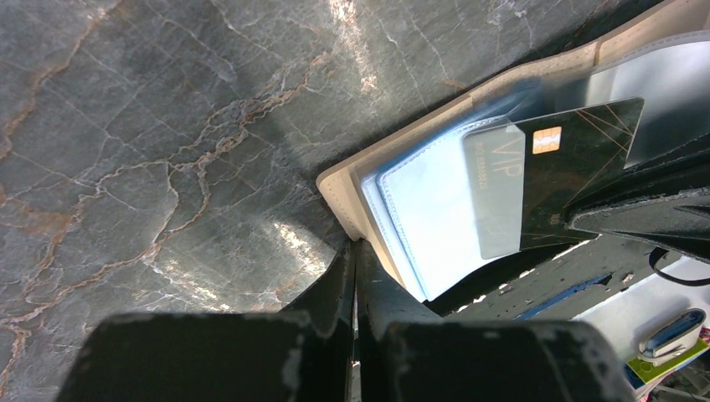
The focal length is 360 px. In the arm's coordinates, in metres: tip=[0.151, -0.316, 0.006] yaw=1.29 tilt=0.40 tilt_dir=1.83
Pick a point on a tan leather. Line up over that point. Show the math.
Tan leather: at (676, 17)
Spot straight below the gripper: (355, 245)
Gap right in the picture ≈ 0.115 m
Gap up in the picture ≈ 0.080 m
Picture right, in the arm's axes = (cos(yaw), sin(yaw)) = (cos(1.29), sin(1.29)) = (0.277, 0.961)
Picture up, in the arm's axes = (-sin(yaw), cos(yaw)) = (-0.961, 0.277)
Move = gap right · picture right + gap up · picture up = 0.115 · (0.277, 0.961) + 0.080 · (-0.961, 0.277) = (-0.045, 0.133) m
Goal = tip + move = (0.151, -0.316) + (-0.045, 0.133) = (0.106, -0.183) m
Length of the move = √((-0.045)² + 0.133²) = 0.140 m
Already lined up (within 0.02 m)? 0.140 ≥ 0.02, so no
